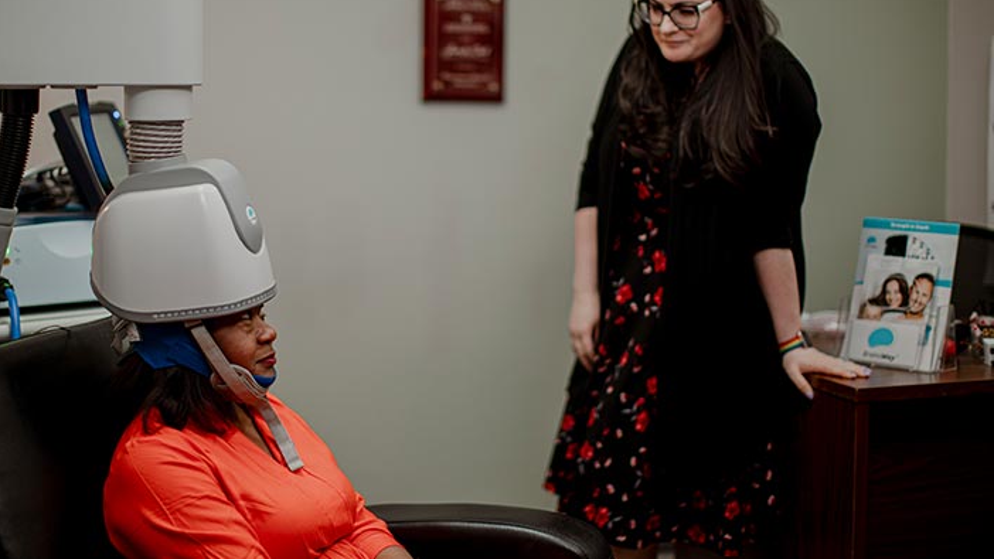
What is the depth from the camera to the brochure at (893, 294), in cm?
246.7
